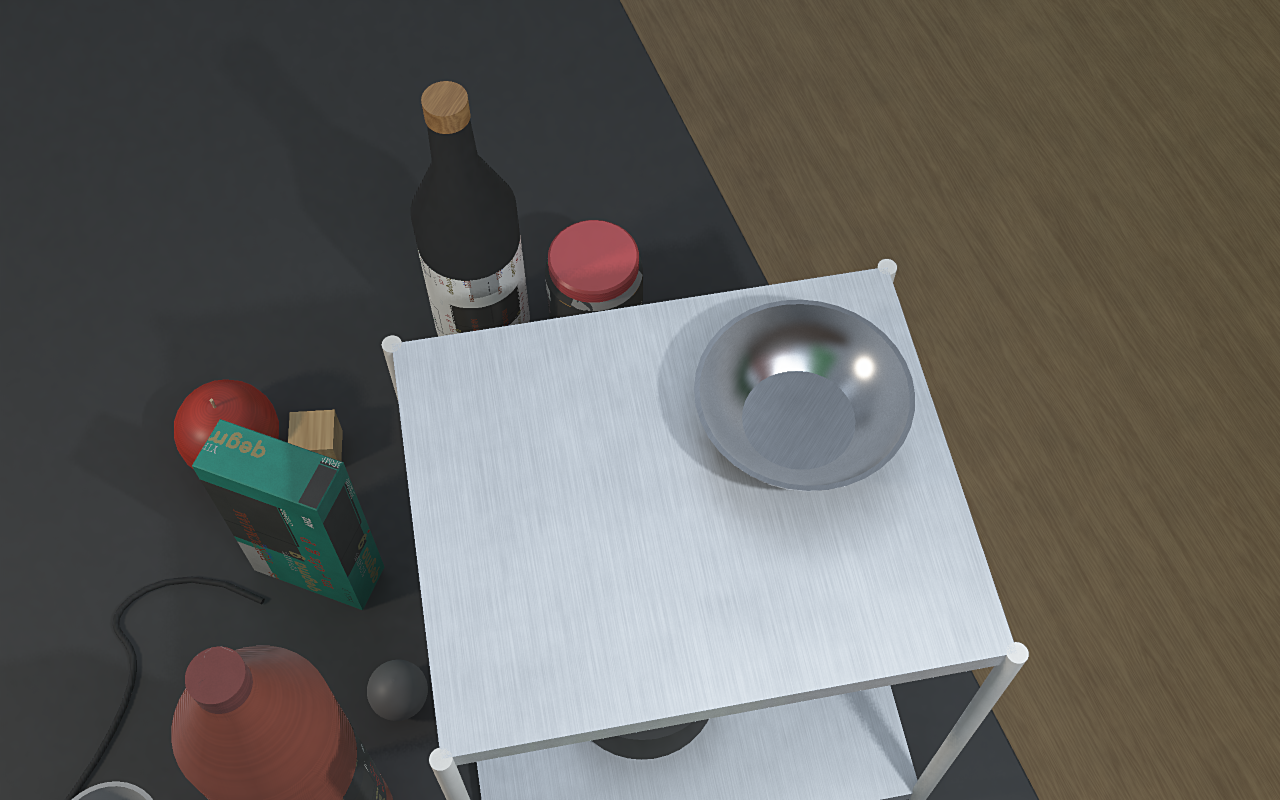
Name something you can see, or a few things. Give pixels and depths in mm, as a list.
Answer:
- bottle (466, 225): 973 mm

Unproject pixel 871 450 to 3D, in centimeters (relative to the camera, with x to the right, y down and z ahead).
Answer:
(12.6, 2.8, 76.3)

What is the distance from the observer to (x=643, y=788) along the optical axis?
3.175 ft

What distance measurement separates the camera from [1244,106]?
2117 millimetres

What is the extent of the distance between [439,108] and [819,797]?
530 mm

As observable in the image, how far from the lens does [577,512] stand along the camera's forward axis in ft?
2.50

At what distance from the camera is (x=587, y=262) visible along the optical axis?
1078 millimetres

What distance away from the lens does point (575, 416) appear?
2.595 ft

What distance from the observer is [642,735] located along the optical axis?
3.075 feet

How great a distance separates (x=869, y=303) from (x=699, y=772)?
36.0 cm

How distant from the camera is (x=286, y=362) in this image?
115.6 cm

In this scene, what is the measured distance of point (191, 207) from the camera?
1.24m

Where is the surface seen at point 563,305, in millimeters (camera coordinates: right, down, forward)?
(-59, -73, 1087)

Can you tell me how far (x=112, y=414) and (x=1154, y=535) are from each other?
1257mm

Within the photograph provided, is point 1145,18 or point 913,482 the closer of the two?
point 913,482

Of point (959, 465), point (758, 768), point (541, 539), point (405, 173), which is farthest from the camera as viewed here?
point (959, 465)

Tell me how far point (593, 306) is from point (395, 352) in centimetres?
29.1

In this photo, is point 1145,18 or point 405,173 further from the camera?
point 1145,18
